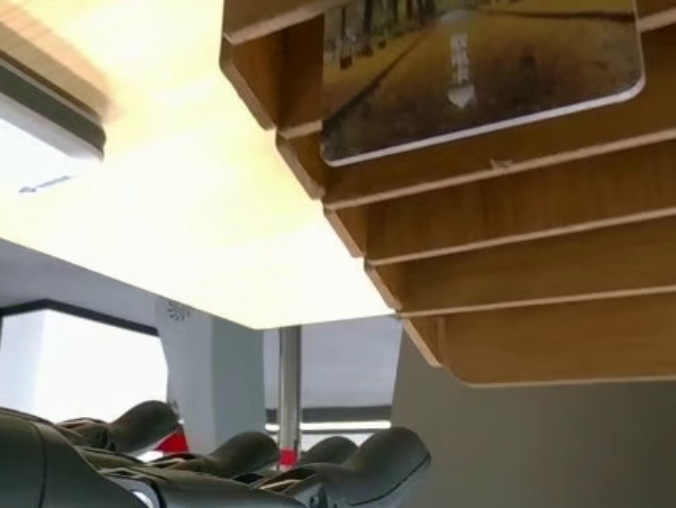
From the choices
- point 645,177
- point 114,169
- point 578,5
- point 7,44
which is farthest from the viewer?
point 114,169

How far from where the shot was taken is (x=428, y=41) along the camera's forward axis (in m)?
0.133

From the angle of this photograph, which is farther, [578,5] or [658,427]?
[658,427]

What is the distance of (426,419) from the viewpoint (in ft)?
1.200

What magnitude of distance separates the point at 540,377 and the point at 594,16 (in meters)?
0.135

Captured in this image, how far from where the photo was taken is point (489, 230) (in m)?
0.194

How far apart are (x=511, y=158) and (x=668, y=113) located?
0.109 ft

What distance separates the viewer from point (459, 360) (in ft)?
0.782

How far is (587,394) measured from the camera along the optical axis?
1.104ft

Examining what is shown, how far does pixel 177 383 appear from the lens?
155.7 centimetres

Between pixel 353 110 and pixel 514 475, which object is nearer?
pixel 353 110

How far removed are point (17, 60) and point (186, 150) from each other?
0.343 feet

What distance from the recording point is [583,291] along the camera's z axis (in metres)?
0.200

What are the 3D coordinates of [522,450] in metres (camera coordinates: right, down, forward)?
(0.088, 0.096, 0.334)

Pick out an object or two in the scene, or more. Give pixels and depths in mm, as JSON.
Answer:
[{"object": "room key", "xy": [483, 42], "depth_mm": 127}]

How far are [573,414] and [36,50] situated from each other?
30.4 cm

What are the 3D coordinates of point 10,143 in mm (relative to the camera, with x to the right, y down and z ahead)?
(-158, -54, 310)

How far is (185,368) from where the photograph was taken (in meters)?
1.563
